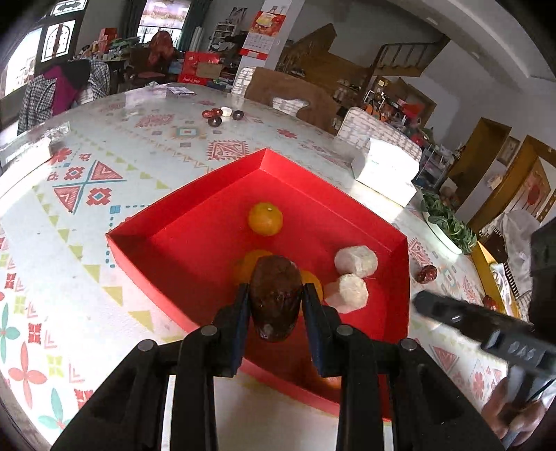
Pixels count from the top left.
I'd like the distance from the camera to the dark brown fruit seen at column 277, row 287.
Roughly 103 mm.
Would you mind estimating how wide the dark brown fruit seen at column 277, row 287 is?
Roughly 26 mm.
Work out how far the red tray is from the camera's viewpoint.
Roughly 164 mm.
